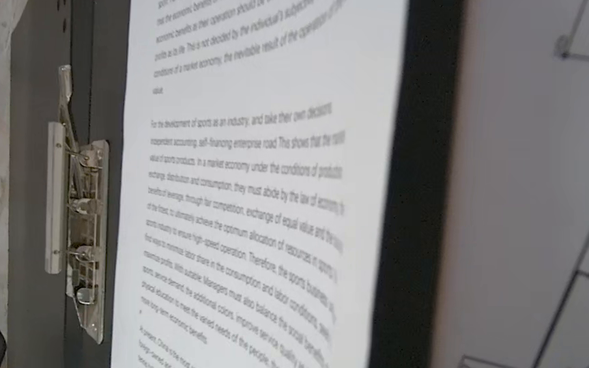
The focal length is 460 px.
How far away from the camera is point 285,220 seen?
0.414 feet

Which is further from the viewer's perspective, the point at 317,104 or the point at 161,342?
the point at 161,342

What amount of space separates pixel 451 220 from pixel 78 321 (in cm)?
24.5

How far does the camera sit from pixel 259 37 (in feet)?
0.469

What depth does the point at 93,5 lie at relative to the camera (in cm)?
27.2

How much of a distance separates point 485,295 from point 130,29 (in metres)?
0.201

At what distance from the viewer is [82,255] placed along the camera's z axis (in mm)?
253

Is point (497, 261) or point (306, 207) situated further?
point (306, 207)

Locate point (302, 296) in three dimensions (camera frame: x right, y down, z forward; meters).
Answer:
(0.002, 0.028, 0.119)

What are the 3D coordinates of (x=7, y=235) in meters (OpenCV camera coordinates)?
(-0.285, 0.051, 0.476)

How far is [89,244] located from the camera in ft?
0.821

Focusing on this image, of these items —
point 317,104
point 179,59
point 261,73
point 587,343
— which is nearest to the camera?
point 587,343

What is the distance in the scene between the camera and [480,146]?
8.6 centimetres

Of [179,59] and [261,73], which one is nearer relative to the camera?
[261,73]

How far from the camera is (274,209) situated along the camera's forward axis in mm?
131

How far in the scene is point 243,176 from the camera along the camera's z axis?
146mm

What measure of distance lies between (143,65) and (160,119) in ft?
0.100

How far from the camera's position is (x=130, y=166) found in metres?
0.221

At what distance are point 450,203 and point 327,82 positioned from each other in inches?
1.69

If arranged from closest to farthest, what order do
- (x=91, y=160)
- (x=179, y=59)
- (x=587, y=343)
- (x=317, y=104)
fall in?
(x=587, y=343)
(x=317, y=104)
(x=179, y=59)
(x=91, y=160)

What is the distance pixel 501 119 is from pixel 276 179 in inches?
2.55

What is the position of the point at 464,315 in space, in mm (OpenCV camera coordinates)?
(33, 24, 84)

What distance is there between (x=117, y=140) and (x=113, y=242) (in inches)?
1.84
